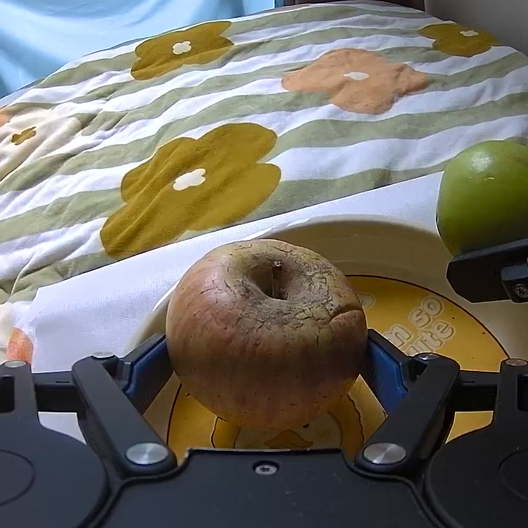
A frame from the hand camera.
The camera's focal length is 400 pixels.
What's the minimum gripper opening that fits around the large wrinkled red-brown apple?
a. 0.21 meters
b. 0.04 meters
c. 0.07 meters
d. 0.12 meters
Answer: c
Which one is more in the foreground, the plate or the large wrinkled red-brown apple?
a. the large wrinkled red-brown apple
b. the plate
Answer: a
